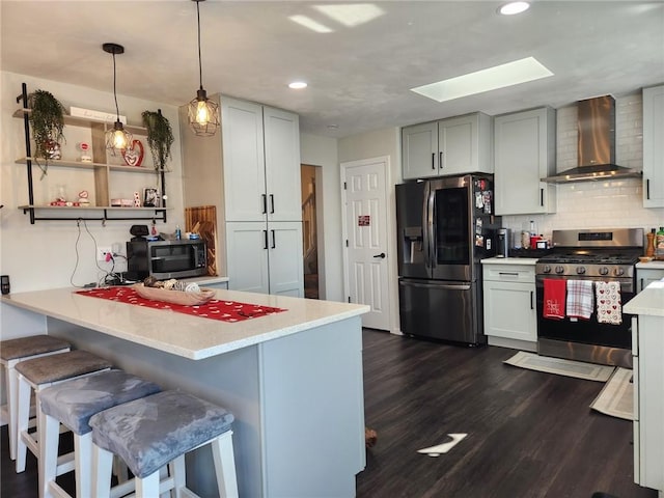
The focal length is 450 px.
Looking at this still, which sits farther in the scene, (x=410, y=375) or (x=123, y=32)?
(x=410, y=375)

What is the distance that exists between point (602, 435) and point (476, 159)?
108 inches

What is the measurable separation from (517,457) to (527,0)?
240 centimetres

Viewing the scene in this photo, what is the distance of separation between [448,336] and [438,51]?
112 inches

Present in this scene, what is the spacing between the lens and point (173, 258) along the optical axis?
11.7ft

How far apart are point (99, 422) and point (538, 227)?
4.37 meters

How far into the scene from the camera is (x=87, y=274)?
11.4 feet

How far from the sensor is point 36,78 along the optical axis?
3.24 m

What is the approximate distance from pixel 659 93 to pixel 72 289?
4.85 metres

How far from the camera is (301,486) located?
1.80 metres

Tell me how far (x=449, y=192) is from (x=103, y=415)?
12.4 feet

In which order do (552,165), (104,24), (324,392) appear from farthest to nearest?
1. (552,165)
2. (104,24)
3. (324,392)

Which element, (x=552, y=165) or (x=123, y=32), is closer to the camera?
(x=123, y=32)

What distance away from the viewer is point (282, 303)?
225 cm

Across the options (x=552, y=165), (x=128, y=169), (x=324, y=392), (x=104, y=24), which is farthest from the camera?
(x=552, y=165)

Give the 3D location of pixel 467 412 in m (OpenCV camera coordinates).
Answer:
(0.90, 1.09, 3.01)

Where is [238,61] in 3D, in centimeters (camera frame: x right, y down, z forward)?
(-63, -125, 301)

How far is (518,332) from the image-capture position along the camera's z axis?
14.2ft

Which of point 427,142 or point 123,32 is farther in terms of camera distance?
point 427,142

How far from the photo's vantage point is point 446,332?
4.67 meters

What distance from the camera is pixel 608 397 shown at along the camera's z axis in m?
3.14

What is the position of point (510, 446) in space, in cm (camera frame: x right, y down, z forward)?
(101, 112, 254)

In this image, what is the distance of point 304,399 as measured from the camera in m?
1.82
